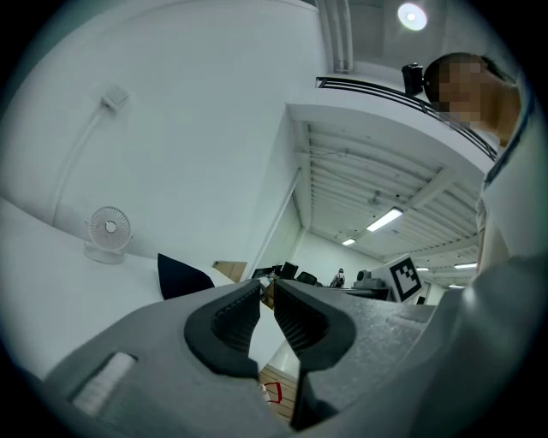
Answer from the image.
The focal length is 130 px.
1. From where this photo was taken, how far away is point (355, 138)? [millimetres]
The camera is 1315 mm from point (355, 138).
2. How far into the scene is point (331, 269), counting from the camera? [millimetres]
Roughly 4218 mm.
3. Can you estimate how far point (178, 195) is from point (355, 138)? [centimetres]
That's roughly 193.2 cm.
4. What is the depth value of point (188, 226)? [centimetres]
About 70.9 cm.
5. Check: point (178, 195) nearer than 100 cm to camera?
yes
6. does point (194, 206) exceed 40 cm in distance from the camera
yes
